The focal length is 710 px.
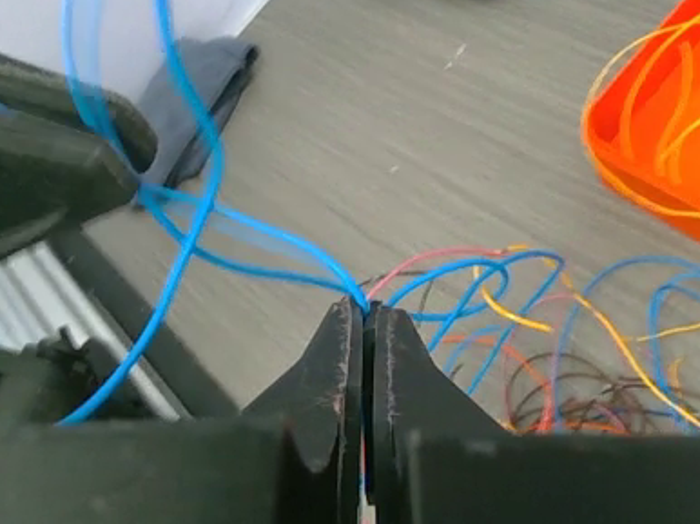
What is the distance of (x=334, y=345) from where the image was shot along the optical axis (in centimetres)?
11.8

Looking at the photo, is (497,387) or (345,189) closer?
(497,387)

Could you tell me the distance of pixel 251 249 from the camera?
1.955 feet

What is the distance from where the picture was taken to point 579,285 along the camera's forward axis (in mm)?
455

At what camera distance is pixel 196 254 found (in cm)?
61.2

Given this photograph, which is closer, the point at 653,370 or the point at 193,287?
the point at 653,370

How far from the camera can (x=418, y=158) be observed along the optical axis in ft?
1.821

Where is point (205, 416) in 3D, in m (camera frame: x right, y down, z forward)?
(-0.109, 0.117, 0.552)

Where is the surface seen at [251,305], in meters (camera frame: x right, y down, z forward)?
(-0.078, 0.034, 0.572)

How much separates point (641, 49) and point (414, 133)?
0.189 m

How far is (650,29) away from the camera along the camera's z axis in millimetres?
506

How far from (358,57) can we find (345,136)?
8.5 centimetres

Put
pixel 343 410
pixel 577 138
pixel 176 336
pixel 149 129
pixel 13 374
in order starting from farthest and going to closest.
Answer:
pixel 176 336 → pixel 577 138 → pixel 13 374 → pixel 149 129 → pixel 343 410

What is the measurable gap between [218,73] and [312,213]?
188 millimetres

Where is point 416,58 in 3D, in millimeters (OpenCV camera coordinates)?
(57, -173, 599)

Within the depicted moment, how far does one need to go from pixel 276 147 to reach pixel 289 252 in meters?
0.110

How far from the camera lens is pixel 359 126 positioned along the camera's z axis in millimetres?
597

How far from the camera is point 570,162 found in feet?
1.617

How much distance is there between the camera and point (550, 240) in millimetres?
477

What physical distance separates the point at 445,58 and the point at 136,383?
365 millimetres

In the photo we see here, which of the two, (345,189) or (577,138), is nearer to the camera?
(577,138)

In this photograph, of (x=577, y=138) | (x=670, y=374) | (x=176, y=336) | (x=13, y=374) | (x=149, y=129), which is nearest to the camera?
(x=149, y=129)

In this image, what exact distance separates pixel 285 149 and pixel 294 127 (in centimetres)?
2.2
